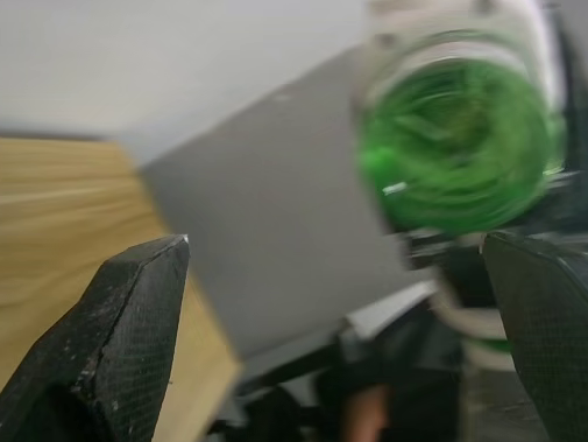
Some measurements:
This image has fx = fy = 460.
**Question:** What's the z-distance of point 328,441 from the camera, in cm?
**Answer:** roughly 89.9 centimeters

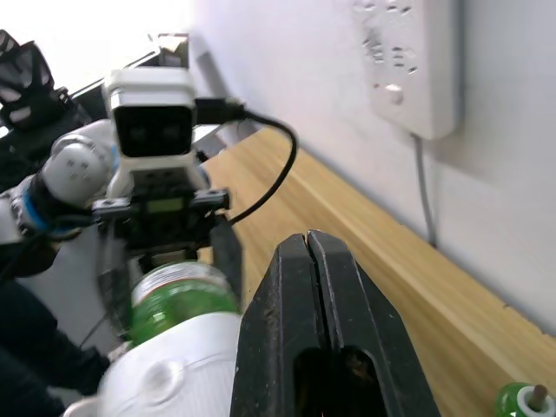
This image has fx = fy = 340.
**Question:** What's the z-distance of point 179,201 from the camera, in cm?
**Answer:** roughly 19.7 centimeters

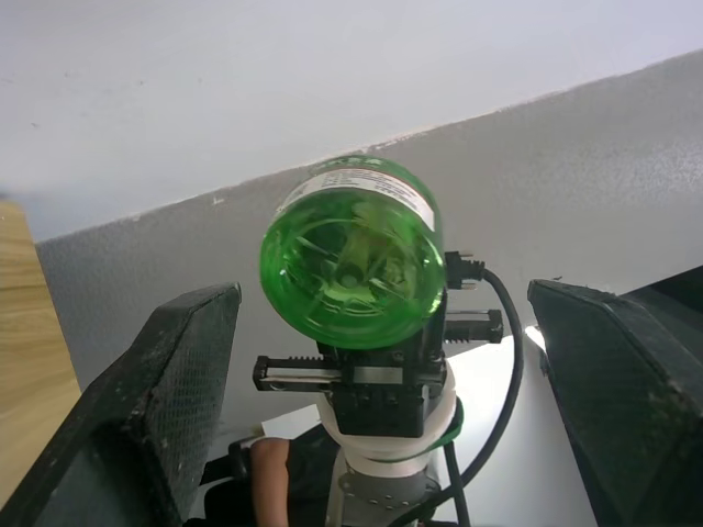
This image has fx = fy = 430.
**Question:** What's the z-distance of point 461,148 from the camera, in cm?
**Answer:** roughly 71.7 centimeters

